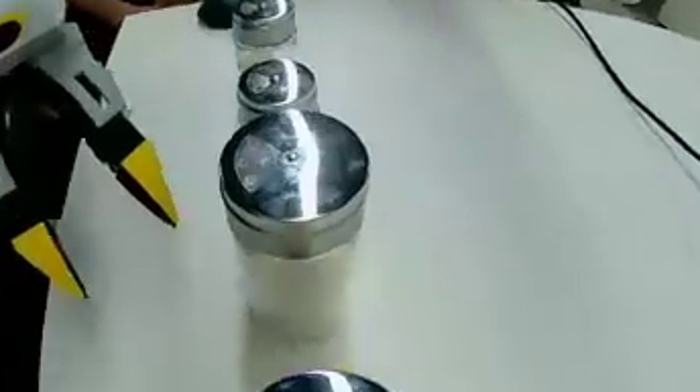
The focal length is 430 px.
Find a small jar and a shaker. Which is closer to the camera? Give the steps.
Small jar: pixel (263, 27), depth ≈ 26.6 cm
Shaker: pixel (273, 84), depth ≈ 22.1 cm
Compare the depths: 22.1 < 26.6
Answer: shaker
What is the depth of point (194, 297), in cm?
24.8
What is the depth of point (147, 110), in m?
0.34
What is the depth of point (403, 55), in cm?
38.8
